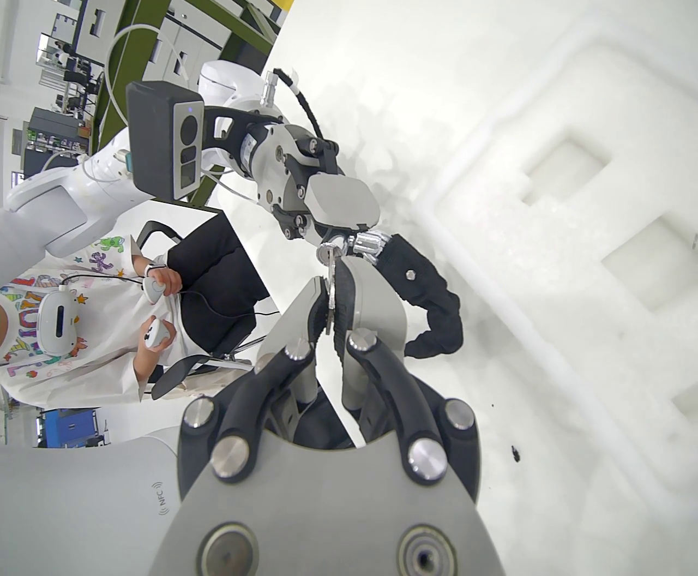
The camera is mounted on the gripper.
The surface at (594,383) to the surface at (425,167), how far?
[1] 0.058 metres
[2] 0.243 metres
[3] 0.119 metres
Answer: [2] 0.243 metres
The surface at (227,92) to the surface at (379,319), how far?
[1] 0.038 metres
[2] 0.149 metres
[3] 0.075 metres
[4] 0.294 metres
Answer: [4] 0.294 metres
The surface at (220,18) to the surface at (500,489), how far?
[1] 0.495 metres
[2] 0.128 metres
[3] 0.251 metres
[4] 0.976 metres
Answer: [4] 0.976 metres
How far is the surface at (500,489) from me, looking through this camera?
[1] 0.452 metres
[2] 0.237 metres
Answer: [2] 0.237 metres
